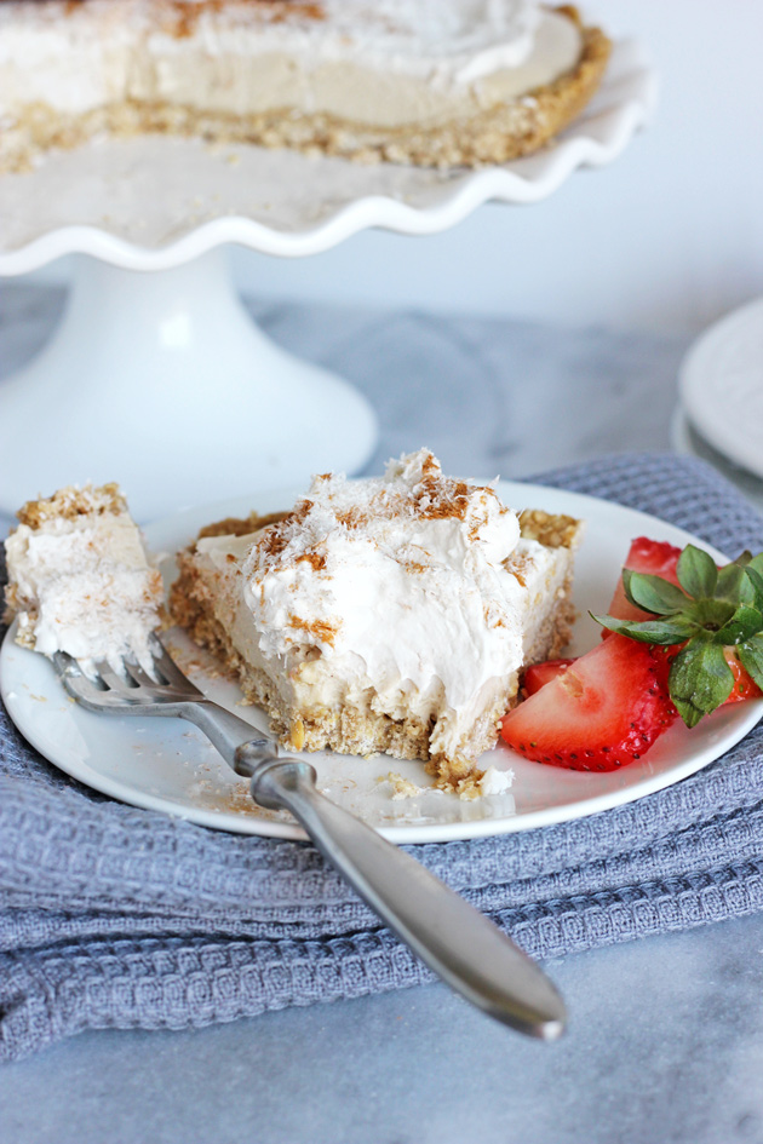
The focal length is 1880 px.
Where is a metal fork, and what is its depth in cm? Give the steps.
Pixel: (343, 845)
Opposite edges: (56, 653), (561, 1023)
Apparent span = √((561 - 56)² + (1023 - 653)²) = 626 px
True span ≈ 12.9 cm
Distance from the camera = focal length × true span / apparent span = 1880 × 12.9 / 626 = 38.7 cm
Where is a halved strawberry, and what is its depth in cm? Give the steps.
Pixel: (595, 710)
Opposite edges: (514, 748), (664, 674)
Apparent span = √((664 - 514)² + (748 - 674)²) = 167 px
True span ≈ 4.0 cm
Distance from the camera = focal length × true span / apparent span = 1880 × 4.0 / 167 = 45.0 cm
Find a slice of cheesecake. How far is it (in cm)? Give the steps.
Pixel: (384, 613)
Opposite edges: (173, 613), (569, 609)
Apparent span = √((569 - 173)² + (613 - 609)²) = 396 px
True span ≈ 9.7 cm
Distance from the camera = focal length × true span / apparent span = 1880 × 9.7 / 396 = 46.1 cm
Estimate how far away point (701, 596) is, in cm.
47.1
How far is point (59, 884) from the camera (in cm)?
41.6
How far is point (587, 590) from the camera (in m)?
0.521
